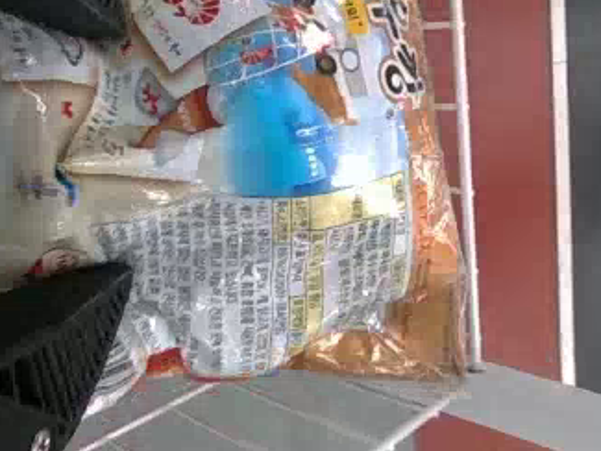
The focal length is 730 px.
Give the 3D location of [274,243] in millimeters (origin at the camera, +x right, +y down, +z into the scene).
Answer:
(-6, 4, 184)

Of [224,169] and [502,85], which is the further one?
[502,85]

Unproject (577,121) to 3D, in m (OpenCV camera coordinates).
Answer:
(1.015, -0.381, 2.565)

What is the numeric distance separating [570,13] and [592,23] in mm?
176

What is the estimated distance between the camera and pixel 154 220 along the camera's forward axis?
173 millimetres

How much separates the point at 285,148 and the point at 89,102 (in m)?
0.046

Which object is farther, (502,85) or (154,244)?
(502,85)

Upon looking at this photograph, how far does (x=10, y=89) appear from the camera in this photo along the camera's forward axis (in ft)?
0.530

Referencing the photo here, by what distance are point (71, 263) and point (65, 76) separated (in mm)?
41

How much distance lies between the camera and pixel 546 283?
8.435ft

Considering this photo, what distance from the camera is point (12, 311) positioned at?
14.8cm

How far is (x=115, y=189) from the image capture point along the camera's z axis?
16.9cm

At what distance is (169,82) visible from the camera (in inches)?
6.73

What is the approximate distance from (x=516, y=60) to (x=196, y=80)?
2.256 meters

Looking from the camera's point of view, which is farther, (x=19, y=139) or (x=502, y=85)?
(x=502, y=85)

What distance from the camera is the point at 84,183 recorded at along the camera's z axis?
0.547ft

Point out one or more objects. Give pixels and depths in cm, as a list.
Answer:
- snack bag [267,137]: 17.5 cm

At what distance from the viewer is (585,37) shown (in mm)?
2517
